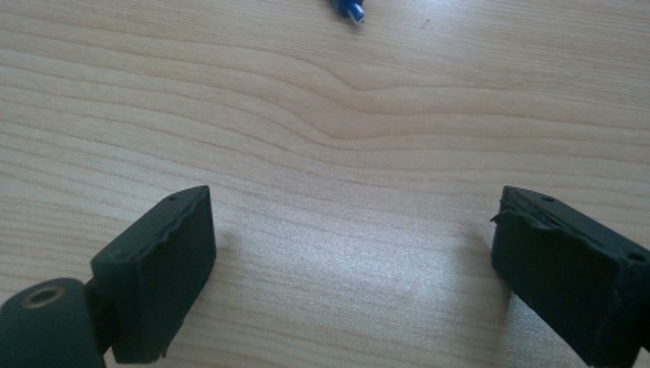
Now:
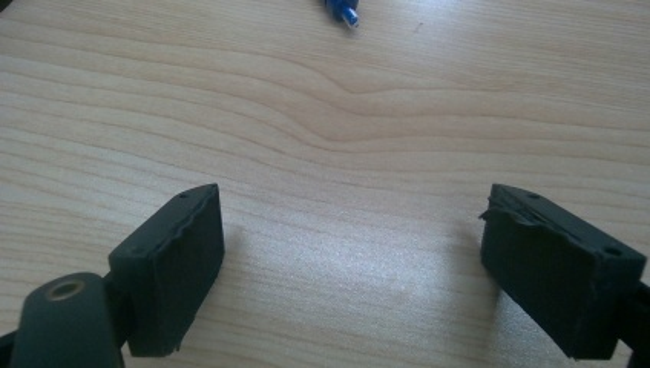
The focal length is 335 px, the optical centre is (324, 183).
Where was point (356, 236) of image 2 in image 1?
[361, 235]
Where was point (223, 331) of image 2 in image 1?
[226, 330]
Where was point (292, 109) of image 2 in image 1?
[296, 106]
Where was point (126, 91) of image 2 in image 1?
[129, 86]
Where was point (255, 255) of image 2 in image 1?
[258, 253]
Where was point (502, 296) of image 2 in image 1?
[508, 297]
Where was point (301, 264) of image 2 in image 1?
[305, 263]
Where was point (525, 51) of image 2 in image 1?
[533, 48]
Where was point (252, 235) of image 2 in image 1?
[255, 233]
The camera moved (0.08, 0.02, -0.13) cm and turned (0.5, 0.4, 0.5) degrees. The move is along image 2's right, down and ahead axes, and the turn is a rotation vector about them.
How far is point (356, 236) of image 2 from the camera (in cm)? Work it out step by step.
In image 1: (361, 235)
Lens distortion: small
Without the rotation = (361, 235) rotated by (-0.5, -0.4, -0.5) degrees = (359, 238)
Parallax in x = 359 - 356 = 3 px, too small to triangulate
Estimated depth: about 10.5 cm
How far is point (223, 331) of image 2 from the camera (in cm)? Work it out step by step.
In image 1: (226, 330)
Lens distortion: small
Without the rotation = (226, 330) rotated by (-0.5, -0.4, -0.5) degrees = (224, 335)
Parallax in y = 335 - 331 = 4 px, too small to triangulate
Estimated depth: about 9.2 cm
